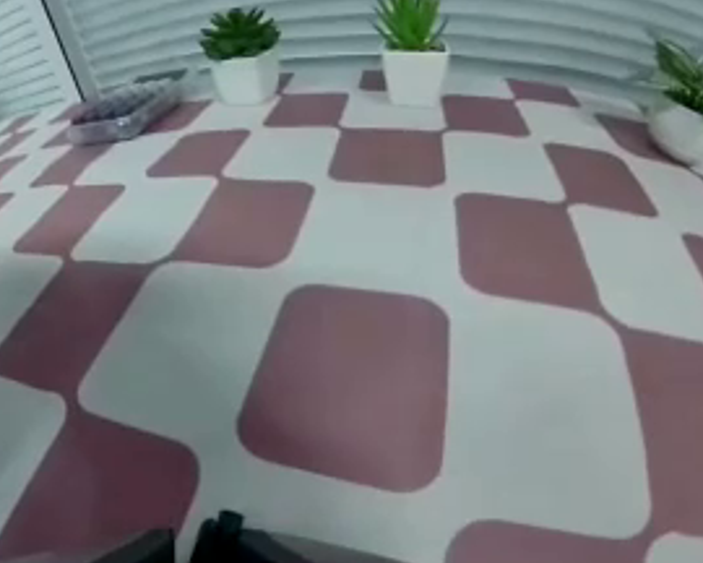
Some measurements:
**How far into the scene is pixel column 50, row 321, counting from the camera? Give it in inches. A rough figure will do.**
Close to 6 in.

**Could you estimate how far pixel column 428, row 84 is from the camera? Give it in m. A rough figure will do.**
About 0.32 m from the camera.

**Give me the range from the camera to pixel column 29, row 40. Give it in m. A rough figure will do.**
Around 0.42 m.

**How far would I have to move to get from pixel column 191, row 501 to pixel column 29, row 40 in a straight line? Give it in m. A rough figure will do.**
Approximately 0.68 m.

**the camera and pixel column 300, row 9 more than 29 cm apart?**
Yes.

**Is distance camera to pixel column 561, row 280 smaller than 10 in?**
Yes.

